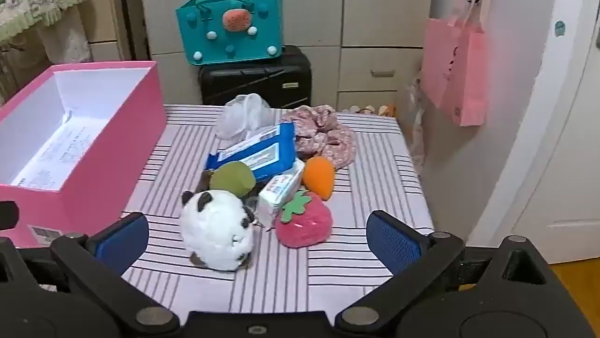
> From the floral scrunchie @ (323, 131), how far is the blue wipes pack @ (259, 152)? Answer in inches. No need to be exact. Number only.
4
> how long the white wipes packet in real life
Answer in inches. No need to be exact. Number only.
3
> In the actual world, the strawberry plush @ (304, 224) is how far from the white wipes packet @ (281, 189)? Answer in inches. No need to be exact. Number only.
2
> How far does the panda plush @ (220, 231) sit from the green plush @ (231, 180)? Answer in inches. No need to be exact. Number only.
3
